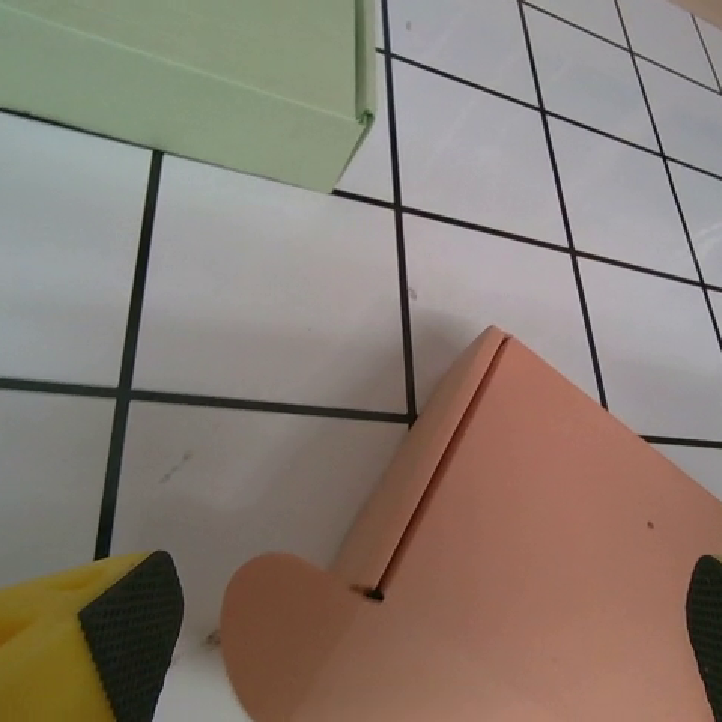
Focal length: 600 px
Estimate the sideways and vertical offset of the green box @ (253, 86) from the gripper's line of sight. [inches] Answer in a sentence. Jog 2.4 inches left and 2.7 inches up.
Report the distance the green box lies ahead of the fingertips along the gripper's heading. [inches] Tell me briefly. About 6.2 inches, forward only.
